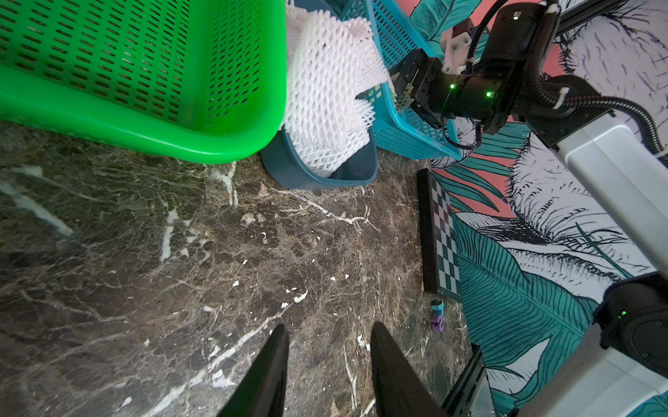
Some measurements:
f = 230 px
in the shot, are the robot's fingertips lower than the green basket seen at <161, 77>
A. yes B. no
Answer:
A
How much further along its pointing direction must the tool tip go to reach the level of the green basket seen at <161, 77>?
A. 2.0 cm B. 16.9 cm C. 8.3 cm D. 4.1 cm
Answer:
B
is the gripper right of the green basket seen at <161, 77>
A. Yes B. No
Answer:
A
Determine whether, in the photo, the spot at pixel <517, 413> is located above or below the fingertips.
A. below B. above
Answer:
A
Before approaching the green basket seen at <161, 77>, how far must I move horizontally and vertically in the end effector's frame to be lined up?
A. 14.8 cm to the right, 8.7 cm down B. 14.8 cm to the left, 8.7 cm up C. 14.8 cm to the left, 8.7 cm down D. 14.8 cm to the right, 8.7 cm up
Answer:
B
